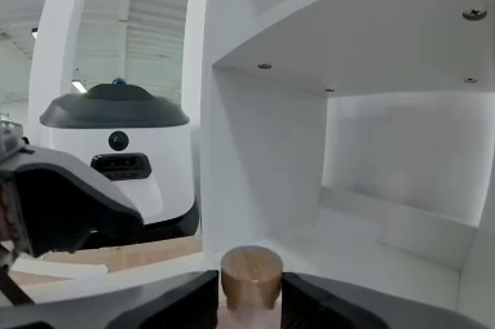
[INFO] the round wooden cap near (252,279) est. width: 2.9 cm
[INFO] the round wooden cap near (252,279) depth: 8.6 cm
